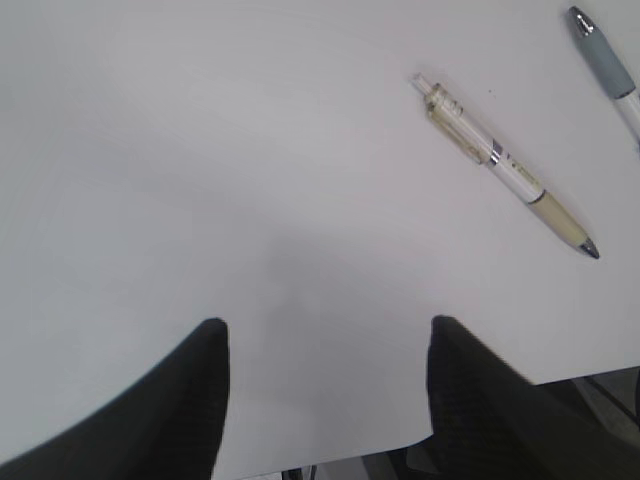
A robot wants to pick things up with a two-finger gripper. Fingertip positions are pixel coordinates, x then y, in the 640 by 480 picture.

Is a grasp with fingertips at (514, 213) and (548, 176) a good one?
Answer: Yes

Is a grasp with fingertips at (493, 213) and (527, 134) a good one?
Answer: Yes

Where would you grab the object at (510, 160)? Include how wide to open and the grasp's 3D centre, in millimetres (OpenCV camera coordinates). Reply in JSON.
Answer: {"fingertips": [[492, 200], [534, 153]], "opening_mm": 35, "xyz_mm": [108, -26, 279]}

